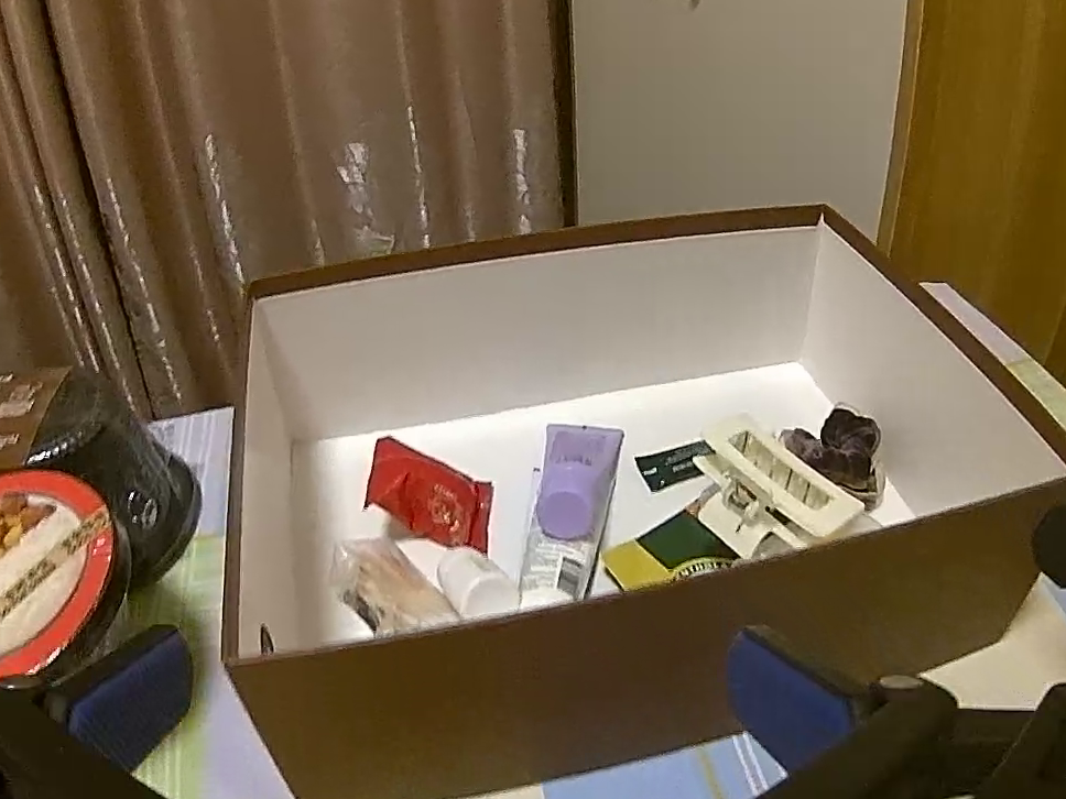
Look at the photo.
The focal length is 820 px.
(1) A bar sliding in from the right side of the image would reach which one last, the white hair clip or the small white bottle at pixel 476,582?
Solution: the small white bottle
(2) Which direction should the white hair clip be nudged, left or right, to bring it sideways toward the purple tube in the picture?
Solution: left
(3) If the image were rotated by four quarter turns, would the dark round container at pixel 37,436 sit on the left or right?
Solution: left
